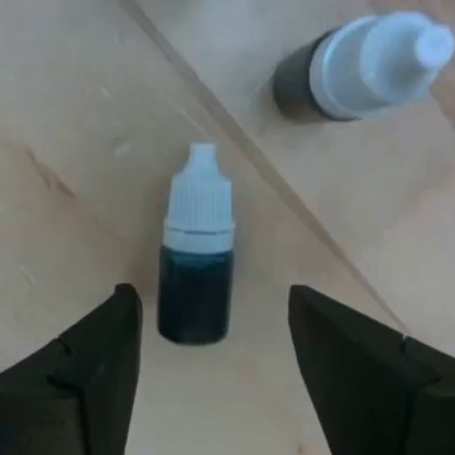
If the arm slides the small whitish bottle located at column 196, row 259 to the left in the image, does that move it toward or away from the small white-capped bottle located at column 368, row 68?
away from

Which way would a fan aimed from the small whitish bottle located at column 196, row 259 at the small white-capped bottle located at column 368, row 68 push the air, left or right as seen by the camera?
right

